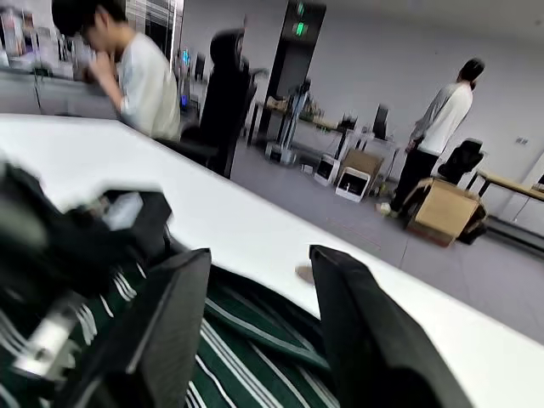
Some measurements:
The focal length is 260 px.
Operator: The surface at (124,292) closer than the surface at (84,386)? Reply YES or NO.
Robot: NO
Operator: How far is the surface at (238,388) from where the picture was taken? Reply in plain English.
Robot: About 19.7 cm from the camera.
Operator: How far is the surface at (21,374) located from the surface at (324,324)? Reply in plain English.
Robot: About 21.0 cm, straight-line.
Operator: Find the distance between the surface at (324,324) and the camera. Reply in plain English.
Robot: It's about 8.4 cm away.
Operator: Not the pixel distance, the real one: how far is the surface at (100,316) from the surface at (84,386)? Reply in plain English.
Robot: I get 18.9 cm.
